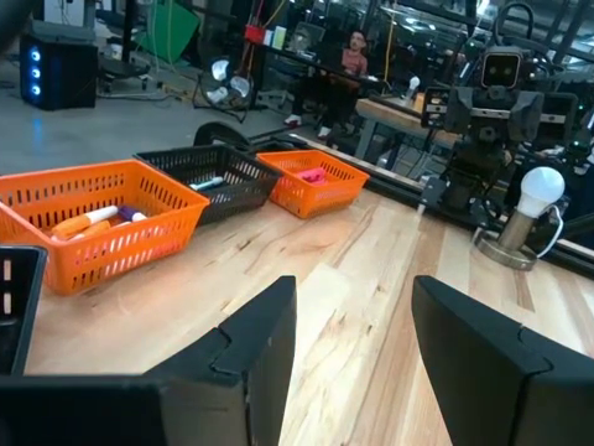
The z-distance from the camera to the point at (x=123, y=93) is 4082 millimetres.
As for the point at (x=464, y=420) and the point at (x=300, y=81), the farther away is the point at (x=300, y=81).
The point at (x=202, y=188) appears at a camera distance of 529 millimetres.
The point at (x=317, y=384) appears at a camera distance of 300 millimetres.
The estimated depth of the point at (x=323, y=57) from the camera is 3932 millimetres.
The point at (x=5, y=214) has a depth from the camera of 299 millimetres.
